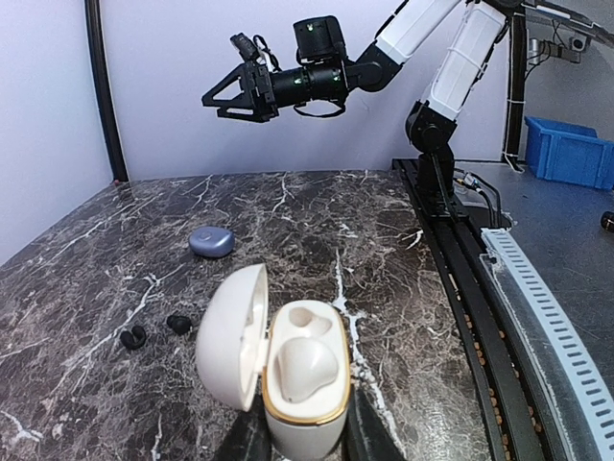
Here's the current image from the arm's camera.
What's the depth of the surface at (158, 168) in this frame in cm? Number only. 82.0
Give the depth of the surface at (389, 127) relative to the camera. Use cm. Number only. 69.3
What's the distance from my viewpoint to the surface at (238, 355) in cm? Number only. 6.8
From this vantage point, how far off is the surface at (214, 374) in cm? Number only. 6.6
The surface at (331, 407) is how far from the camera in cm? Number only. 6.9
